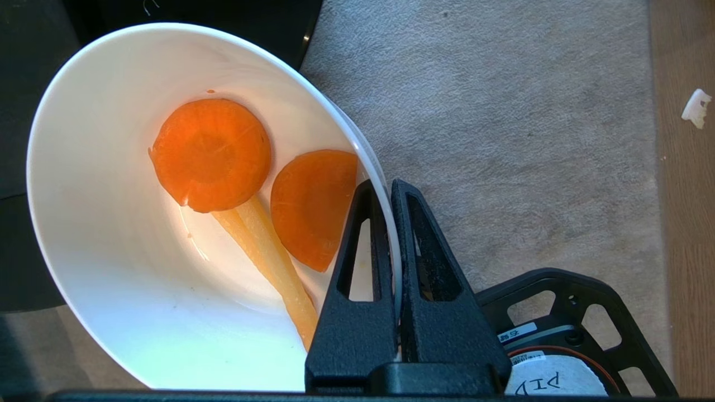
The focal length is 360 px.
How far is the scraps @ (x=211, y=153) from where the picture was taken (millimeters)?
About 132 mm.
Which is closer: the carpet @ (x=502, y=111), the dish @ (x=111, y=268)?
The dish is nearer the lens.
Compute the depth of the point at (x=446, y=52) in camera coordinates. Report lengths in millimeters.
Roughly 694 mm.
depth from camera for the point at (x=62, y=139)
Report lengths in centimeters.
11.2 cm from the camera.
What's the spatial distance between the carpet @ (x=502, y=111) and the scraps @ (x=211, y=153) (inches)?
27.2 in or so.
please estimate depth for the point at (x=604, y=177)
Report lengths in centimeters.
I'd estimate 72.4 cm.
